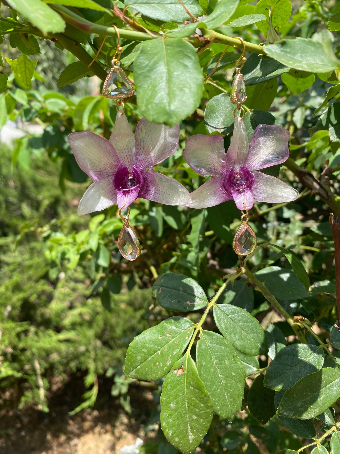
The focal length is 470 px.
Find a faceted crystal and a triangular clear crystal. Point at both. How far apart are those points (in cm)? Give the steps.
Faceted crystal: at (129, 243), depth ≈ 21.1 cm
Triangular clear crystal: at (117, 85), depth ≈ 19.6 cm
Gap across the image ≈ 6.7 cm
Depth gap = 21.1 − 19.6 = 1.5 cm
Distance = √(gap across the image² + depth gap²) = √(6.7² + 1.5²) = 6.9 cm
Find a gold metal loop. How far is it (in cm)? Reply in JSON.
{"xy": [241, 57], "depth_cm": 20.1}
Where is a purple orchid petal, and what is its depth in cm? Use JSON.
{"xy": [123, 140], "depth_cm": 20.4}
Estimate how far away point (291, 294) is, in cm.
24.6
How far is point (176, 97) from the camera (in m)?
0.17
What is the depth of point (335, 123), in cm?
22.7
